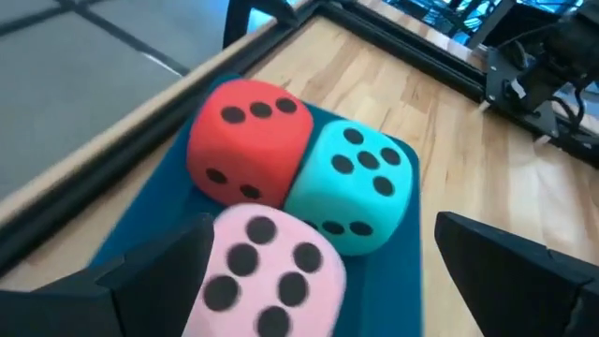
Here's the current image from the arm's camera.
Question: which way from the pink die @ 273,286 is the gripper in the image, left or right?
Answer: Right

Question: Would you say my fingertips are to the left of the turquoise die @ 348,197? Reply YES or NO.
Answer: YES

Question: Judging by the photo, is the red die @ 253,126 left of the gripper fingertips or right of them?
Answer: Left

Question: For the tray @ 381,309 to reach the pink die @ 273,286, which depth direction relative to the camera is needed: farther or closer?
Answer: Closer

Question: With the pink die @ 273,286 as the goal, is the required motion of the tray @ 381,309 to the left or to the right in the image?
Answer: Left

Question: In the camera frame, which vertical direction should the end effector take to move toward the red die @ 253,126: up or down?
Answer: Up

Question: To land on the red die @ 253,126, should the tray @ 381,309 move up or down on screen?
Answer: Up

